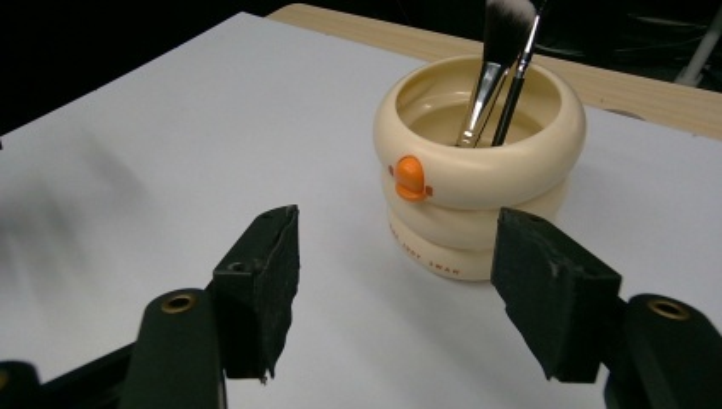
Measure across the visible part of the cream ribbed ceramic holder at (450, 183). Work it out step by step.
Real size ≈ 8.8 cm
Edge pixels: (377, 154), (564, 182)
Apparent size = √((564 - 377)² + (182 - 154)²) = 189 px
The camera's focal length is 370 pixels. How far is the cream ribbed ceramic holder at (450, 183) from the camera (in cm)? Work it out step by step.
Depth = focal length × real size / apparent size = 370 × 8.8 / 189 = 17.2 cm
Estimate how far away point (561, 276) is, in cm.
7.2
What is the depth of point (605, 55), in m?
1.34
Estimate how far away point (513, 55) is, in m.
0.19
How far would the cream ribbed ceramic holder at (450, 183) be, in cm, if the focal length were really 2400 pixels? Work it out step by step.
Depth = focal length × real size / apparent size = 2400 × 8.8 / 189 = 111.7 cm
